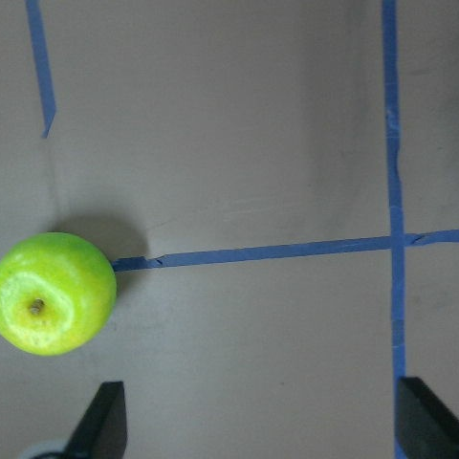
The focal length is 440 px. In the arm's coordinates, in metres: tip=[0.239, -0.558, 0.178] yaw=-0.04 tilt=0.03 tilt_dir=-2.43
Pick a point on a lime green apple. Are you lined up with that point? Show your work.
Lime green apple: pixel (50, 294)
Going straight down, the gripper lands at: (246, 274)
Offset right in the image ≈ -0.124 m
Offset up in the image ≈ 0.004 m
Image right, in the arm's axes = (cos(yaw), sin(yaw)) = (cos(-0.04), sin(-0.04)) = (0.999, -0.040)
Image up, in the arm's axes = (-sin(yaw), cos(yaw)) = (0.040, 0.999)
Move = offset right · image right + offset up · image up = -0.124 · (0.999, -0.040) + 0.004 · (0.040, 0.999) = (-0.124, 0.009) m
Target = tip + move = (0.239, -0.558) + (-0.124, 0.009) = (0.115, -0.549) m
Length of the move = √((-0.124)² + 0.009²) = 0.124 m
Lined up (within 0.02 m)? 0.124 ≥ 0.02, so no
